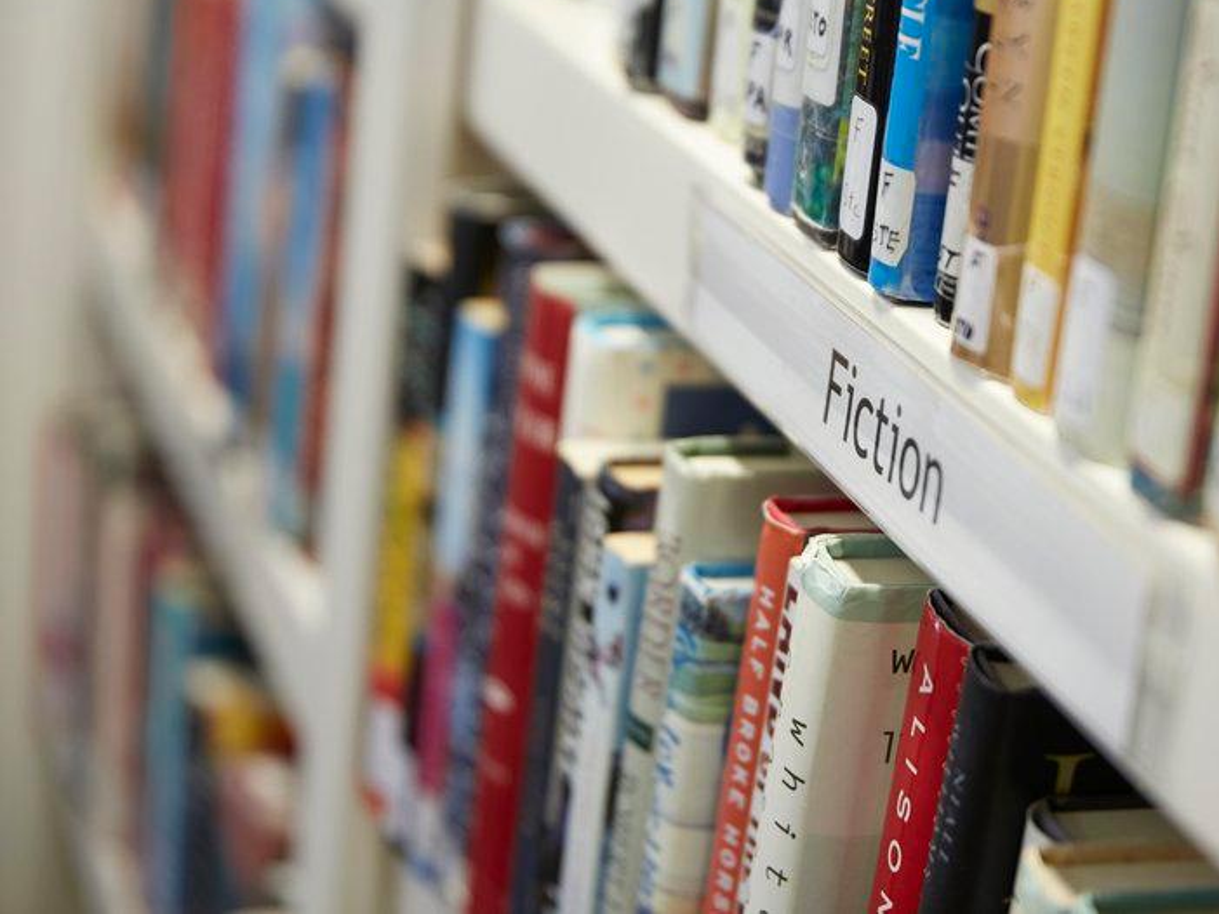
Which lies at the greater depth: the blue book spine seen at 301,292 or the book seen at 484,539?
The farther one is the blue book spine.
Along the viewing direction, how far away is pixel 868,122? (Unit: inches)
Estimated at 34.5 in.
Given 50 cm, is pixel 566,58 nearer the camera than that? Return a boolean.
False
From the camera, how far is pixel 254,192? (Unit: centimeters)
Looks like 133.8 cm.
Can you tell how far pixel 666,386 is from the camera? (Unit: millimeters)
It's roughly 1018 mm from the lens.
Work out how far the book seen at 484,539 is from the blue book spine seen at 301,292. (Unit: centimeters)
It comes to 24.3 cm.
